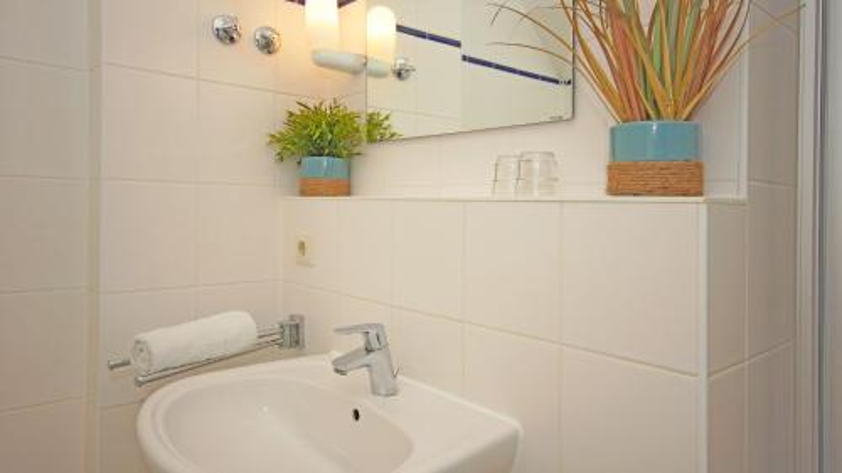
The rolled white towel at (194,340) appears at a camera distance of 1.19 meters.
